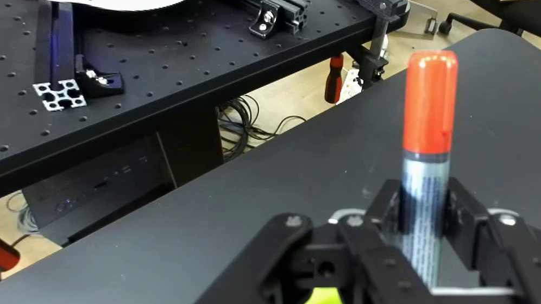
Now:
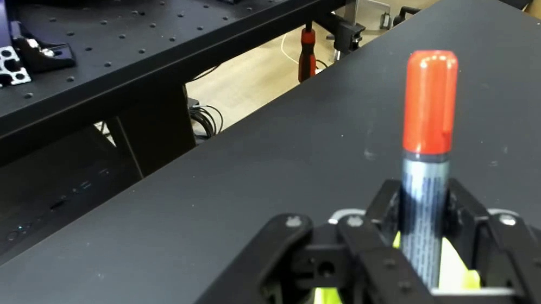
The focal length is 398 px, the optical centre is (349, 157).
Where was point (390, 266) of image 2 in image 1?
on the gripper
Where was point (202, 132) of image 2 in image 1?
[239, 119]
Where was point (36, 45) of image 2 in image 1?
[94, 75]
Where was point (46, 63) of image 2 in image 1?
[100, 91]
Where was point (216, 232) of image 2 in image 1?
[221, 250]
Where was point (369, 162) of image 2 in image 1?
[365, 200]
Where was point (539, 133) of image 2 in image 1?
[533, 189]
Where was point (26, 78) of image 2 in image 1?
[83, 103]
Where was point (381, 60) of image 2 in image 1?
[397, 97]
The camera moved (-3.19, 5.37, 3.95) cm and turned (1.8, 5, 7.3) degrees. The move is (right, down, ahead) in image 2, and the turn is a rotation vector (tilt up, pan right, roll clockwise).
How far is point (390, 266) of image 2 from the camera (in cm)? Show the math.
Same point in image 1: it moves with the camera, so can't triangulate
Estimated depth ~ 9.7 cm
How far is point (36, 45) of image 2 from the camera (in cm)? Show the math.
Same point in image 1: (94, 75)
Lens distortion: small
Corrected for the turn = (94, 75) rotated by (-1.8, -5, -7.3) degrees = (35, 120)
Parallax in y = 120 - 45 = 75 px
Pixels from centre = 120 - 157 = -37 px
Depth = (focal length * move down - pixels from centre * move ahead) / parallax = (398 * 5.37 - (-37) * 3.95) / 75 = (2137.26 - (-146.15)) / 75 = 2283.41 / 75 = 30.4 cm
